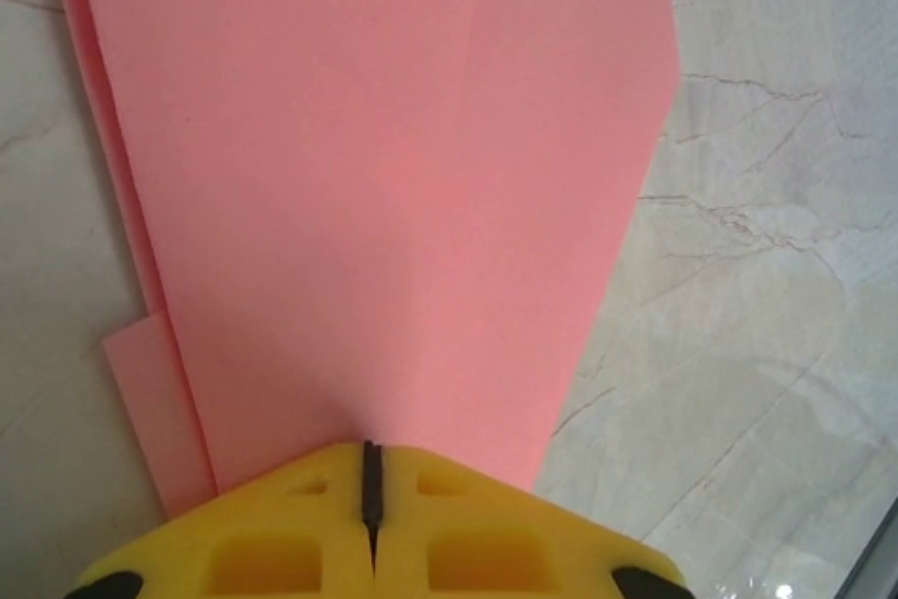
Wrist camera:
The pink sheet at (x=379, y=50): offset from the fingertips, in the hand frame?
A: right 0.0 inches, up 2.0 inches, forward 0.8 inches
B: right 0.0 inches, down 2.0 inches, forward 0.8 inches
A
